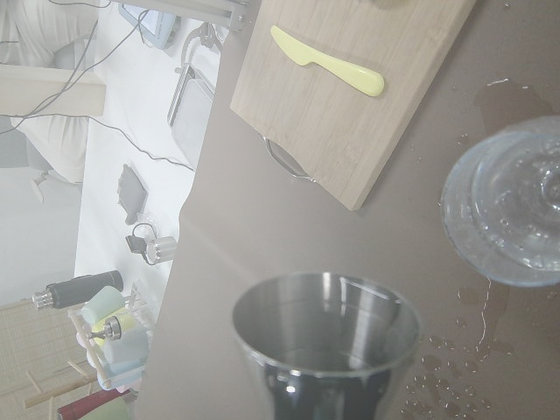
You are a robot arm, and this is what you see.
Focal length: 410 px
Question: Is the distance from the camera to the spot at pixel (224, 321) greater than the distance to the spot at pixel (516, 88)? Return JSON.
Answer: {"value": true}

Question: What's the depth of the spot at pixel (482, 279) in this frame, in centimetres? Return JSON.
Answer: {"value_cm": 37.0}

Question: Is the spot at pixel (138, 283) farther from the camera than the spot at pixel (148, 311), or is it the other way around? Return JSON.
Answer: {"value": "spot at pixel (138, 283)"}

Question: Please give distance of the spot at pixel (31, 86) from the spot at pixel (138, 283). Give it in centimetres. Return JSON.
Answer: {"value_cm": 56.7}

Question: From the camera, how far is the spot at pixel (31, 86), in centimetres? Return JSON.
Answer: {"value_cm": 99.5}

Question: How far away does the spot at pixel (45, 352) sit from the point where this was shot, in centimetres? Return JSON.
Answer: {"value_cm": 188.5}

